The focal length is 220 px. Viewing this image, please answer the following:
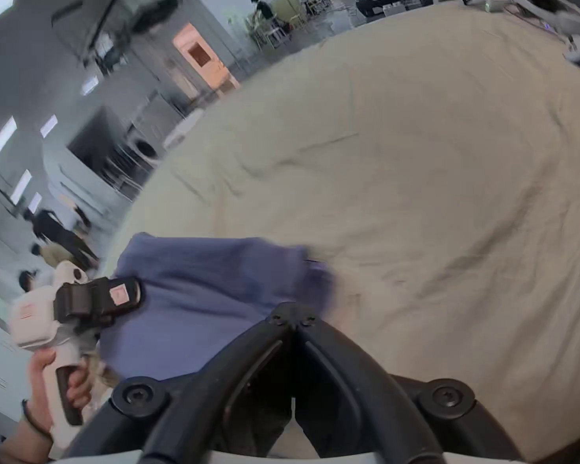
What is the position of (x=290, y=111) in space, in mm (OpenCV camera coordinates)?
(-1, -270, 455)

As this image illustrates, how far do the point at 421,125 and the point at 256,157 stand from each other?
0.984 feet

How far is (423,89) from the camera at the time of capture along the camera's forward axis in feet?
0.796

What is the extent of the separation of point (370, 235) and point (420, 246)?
4.8cm

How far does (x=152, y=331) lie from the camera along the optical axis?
174 mm

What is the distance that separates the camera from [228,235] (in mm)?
332

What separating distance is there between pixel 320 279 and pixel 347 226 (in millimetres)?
59

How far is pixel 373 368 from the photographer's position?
0.209 ft

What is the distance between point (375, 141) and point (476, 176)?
13.5 centimetres

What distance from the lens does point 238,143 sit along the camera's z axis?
523mm

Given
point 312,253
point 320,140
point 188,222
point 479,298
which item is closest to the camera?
point 479,298

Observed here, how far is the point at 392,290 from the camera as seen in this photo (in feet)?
0.525

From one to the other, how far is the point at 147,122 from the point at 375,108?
2.730 metres

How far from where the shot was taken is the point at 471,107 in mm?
180

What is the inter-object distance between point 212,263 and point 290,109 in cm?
41.1

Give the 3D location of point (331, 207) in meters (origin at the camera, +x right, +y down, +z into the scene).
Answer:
(0.045, -0.026, 0.240)

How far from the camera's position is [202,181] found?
533mm

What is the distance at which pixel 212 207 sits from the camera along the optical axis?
413 mm

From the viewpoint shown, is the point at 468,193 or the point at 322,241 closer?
the point at 468,193

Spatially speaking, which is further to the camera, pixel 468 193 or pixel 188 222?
pixel 188 222

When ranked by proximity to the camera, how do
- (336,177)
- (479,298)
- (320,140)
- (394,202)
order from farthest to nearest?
(320,140)
(336,177)
(394,202)
(479,298)

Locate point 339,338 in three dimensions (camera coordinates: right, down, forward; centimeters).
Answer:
(1.9, 4.3, 8.1)
